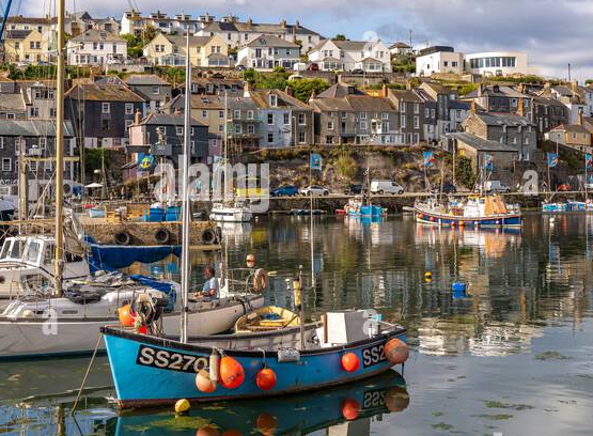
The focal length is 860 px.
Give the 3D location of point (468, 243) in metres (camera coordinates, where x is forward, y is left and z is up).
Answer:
(70.69, -13.64, -2.07)

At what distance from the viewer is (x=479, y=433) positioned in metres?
18.7

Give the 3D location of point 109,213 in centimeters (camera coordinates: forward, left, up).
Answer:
(7603, 1687, 41)

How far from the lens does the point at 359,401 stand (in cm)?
2110

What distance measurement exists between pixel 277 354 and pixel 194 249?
144 feet

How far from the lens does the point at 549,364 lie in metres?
25.8

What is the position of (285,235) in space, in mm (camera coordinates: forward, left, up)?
(75381, 1051, -1581)

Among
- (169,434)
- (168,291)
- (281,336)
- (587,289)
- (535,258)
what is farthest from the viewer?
(535,258)

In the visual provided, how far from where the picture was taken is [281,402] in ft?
66.7

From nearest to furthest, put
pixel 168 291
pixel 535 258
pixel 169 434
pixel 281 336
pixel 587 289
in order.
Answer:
1. pixel 169 434
2. pixel 281 336
3. pixel 168 291
4. pixel 587 289
5. pixel 535 258

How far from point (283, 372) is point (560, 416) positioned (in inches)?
250

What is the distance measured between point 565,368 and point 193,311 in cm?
1077

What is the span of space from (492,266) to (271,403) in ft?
117

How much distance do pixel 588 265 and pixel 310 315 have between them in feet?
92.1

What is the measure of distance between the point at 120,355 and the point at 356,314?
6.85m

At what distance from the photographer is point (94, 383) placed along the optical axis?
875 inches

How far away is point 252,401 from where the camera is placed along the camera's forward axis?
20.0 meters

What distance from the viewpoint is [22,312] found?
77.3ft

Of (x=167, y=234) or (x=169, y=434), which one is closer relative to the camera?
(x=169, y=434)

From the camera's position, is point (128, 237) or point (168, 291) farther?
point (128, 237)

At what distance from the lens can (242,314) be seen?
1002 inches

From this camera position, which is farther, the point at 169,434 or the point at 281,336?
the point at 281,336

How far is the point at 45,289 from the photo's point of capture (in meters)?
25.8
